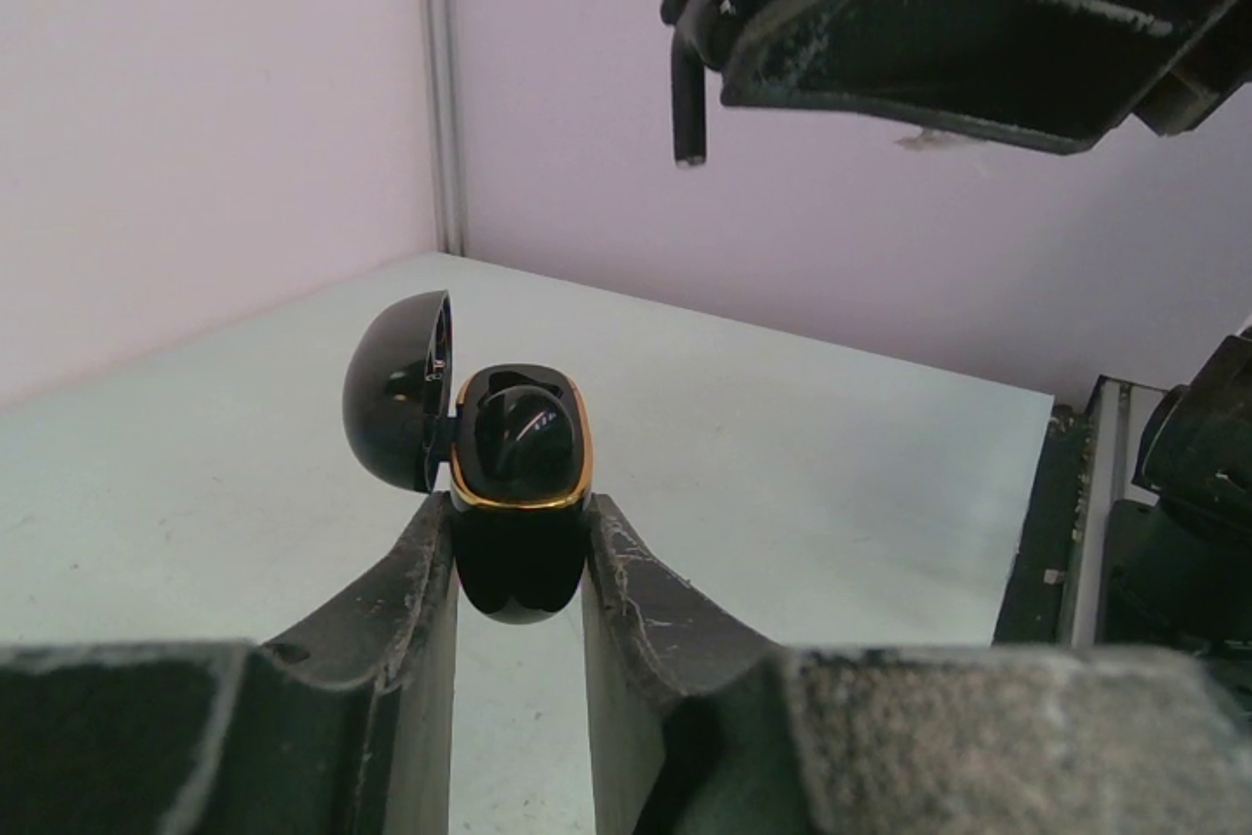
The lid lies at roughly 11 centimetres from the camera.
